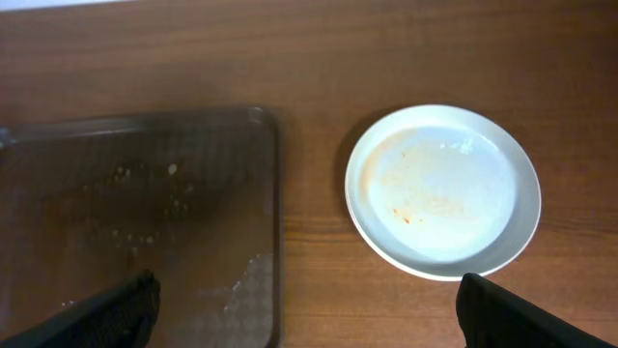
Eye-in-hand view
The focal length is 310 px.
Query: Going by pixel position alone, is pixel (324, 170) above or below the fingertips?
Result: Above
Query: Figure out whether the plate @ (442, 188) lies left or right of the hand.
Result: Right
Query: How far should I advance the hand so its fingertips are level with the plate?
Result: 22.5 centimeters
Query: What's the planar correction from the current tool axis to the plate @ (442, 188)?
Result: Right by 14.4 centimeters; down by 8.3 centimeters
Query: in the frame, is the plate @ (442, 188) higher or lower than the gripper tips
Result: Higher
